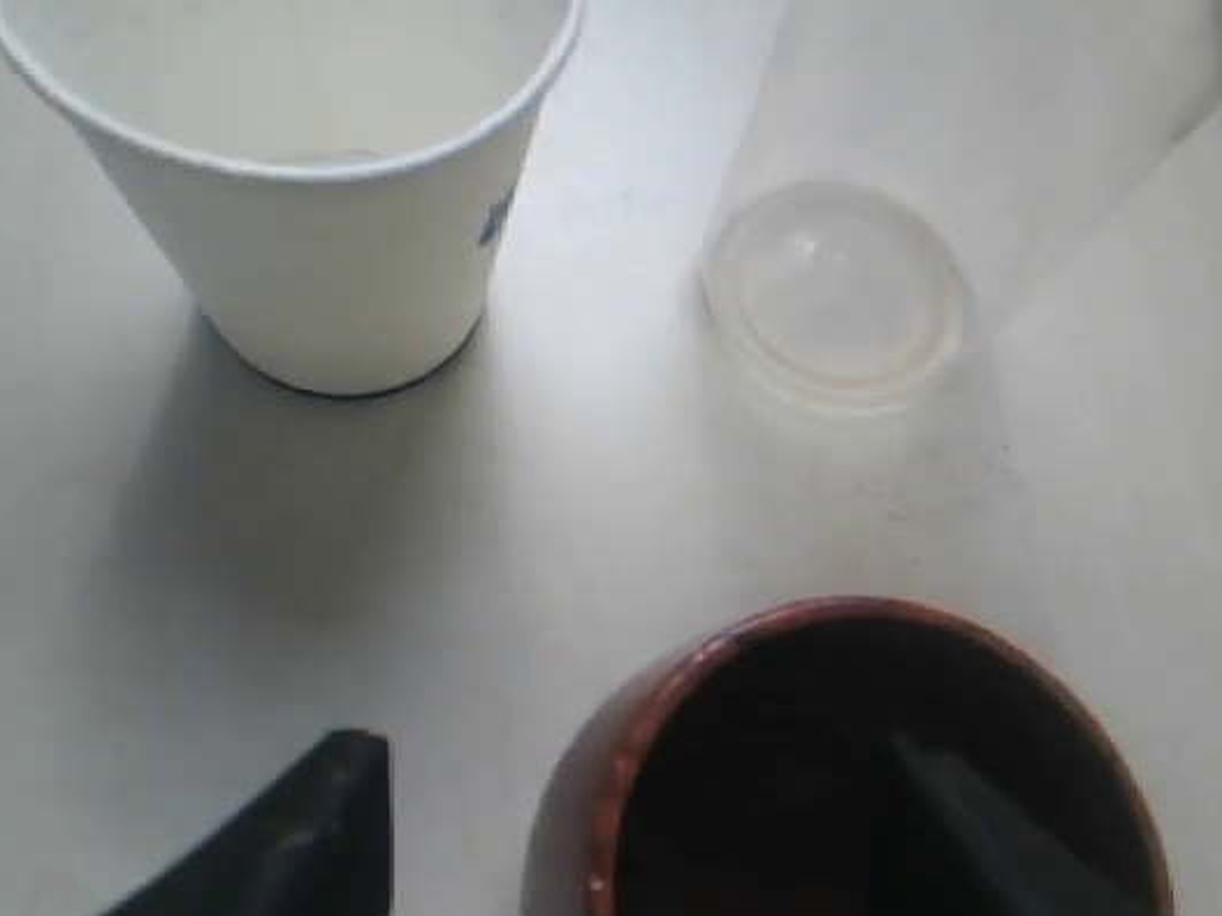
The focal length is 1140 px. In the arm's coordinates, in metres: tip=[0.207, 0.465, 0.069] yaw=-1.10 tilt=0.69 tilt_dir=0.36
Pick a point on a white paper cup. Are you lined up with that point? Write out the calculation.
White paper cup: pixel (330, 202)
Going straight down, the gripper lands at: (638, 812)
Error right in the picture ~ -0.041 m
Error up in the picture ~ 0.077 m
Picture right, in the arm's axes = (cos(yaw), sin(yaw)) = (cos(-1.10), sin(-1.10)) = (0.454, -0.891)
Picture up, in the arm's axes = (-sin(yaw), cos(yaw)) = (0.891, 0.454)
Move = error right * picture right + error up * picture up = -0.041 * (0.454, -0.891) + 0.077 * (0.891, 0.454) = (0.050, 0.071) m
Goal = tip + move = (0.207, 0.465) + (0.050, 0.071) = (0.257, 0.536) m
Length of the move = sqrt(0.050**2 + 0.071**2) = 0.087 m
Lined up (within 0.02 m)? 0.087 >= 0.02, so no
